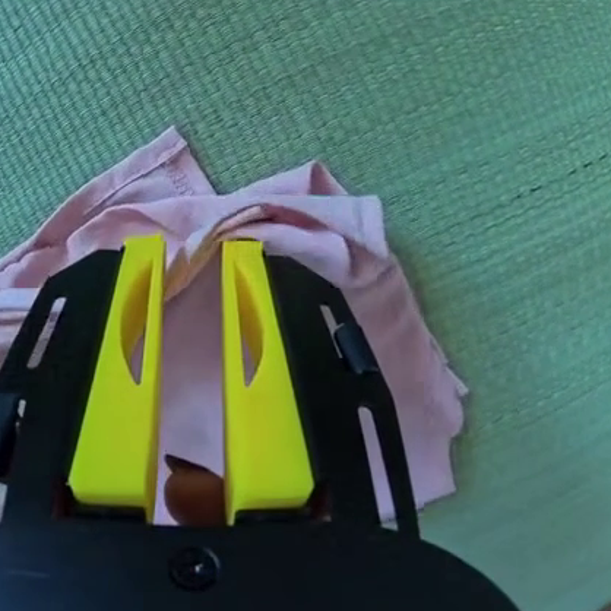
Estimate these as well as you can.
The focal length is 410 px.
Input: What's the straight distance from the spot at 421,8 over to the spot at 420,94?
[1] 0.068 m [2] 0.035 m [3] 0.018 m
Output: 1
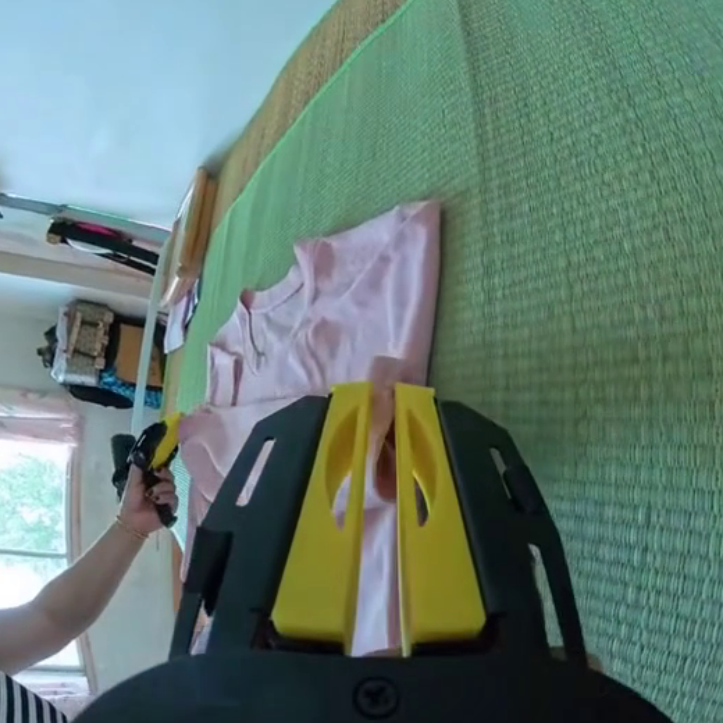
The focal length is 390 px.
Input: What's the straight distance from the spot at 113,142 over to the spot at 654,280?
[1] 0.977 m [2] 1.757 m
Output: 2
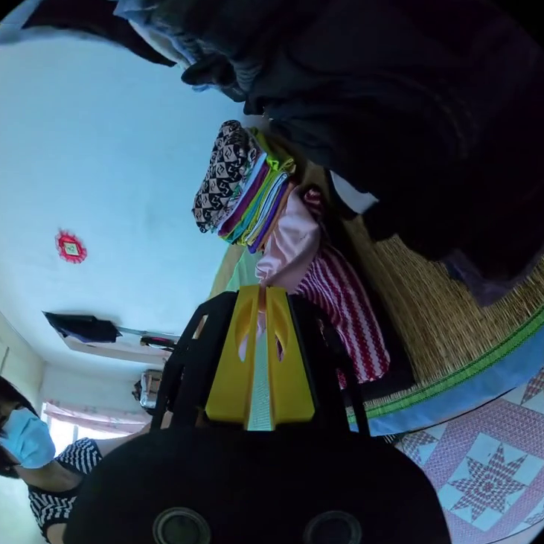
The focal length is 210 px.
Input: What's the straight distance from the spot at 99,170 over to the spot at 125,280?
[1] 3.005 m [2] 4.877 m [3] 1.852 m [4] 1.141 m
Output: 4
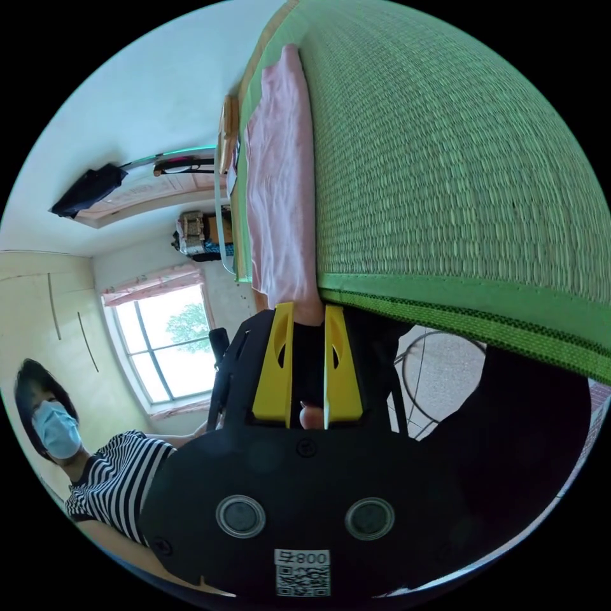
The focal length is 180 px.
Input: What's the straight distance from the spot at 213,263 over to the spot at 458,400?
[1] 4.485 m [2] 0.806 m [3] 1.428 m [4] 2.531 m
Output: 1
